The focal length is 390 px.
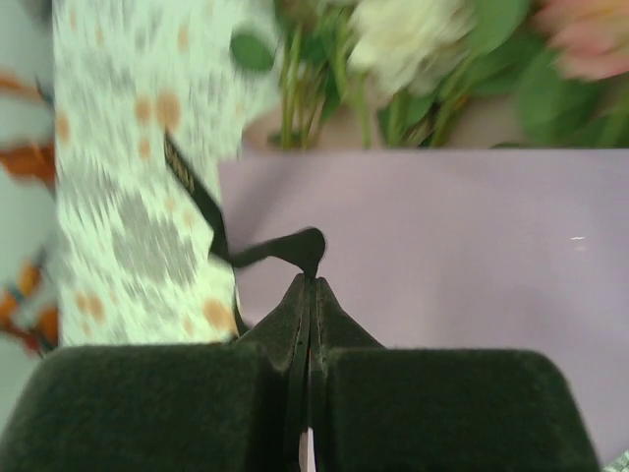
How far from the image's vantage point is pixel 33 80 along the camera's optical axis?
0.523 meters

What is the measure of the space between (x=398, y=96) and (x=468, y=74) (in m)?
0.039

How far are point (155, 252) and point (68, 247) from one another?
0.207 m

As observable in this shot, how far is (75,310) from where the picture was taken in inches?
22.01

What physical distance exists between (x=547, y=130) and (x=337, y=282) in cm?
14.1

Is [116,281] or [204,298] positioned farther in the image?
[116,281]

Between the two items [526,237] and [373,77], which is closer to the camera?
[526,237]

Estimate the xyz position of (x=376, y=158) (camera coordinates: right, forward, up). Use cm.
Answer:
(3.3, 21.4, 4.2)

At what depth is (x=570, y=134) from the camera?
175mm

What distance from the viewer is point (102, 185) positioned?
46.1 cm

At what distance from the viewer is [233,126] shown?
1.085 feet

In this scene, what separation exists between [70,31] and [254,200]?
376 millimetres

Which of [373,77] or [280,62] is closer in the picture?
[373,77]

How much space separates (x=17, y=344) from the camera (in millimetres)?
625

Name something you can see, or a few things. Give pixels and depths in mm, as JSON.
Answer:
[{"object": "flowers", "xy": [413, 39], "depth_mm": 191}, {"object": "paper", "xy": [452, 256], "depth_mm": 208}]

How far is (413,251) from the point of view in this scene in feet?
0.716

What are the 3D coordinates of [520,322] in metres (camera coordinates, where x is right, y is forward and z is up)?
(0.106, 0.199, -0.045)

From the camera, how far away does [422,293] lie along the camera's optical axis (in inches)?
8.72
